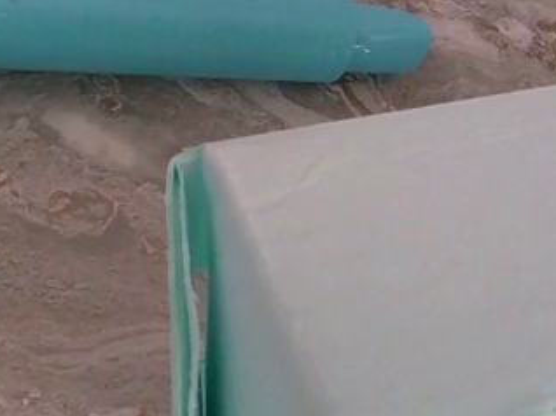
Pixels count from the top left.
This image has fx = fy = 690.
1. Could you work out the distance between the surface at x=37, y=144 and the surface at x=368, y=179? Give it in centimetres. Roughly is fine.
~17 centimetres.
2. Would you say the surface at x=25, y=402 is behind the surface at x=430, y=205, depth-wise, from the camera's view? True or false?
True.
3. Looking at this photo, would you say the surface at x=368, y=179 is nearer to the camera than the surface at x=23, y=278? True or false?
True.
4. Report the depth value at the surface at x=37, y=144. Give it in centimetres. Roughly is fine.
~22 centimetres.
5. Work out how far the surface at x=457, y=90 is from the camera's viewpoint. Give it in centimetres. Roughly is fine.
~29 centimetres.
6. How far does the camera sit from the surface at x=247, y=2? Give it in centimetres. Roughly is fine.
~23 centimetres.
